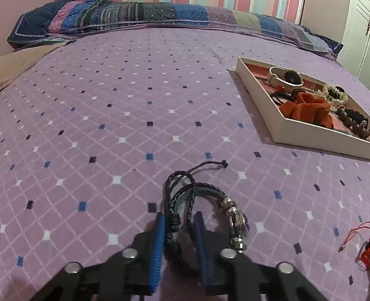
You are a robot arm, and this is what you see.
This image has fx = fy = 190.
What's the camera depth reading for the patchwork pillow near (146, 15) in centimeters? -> It's about 77.1 cm away.
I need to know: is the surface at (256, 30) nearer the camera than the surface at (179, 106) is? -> no
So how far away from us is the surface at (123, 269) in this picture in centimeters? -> Close to 6.0 cm.
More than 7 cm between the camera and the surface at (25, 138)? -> yes
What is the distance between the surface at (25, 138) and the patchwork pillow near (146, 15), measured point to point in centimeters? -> Roughly 89.1 cm.
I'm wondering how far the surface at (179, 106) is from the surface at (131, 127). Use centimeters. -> Estimated: 7.3 cm.
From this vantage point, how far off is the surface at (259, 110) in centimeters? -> It's 25.3 cm away.
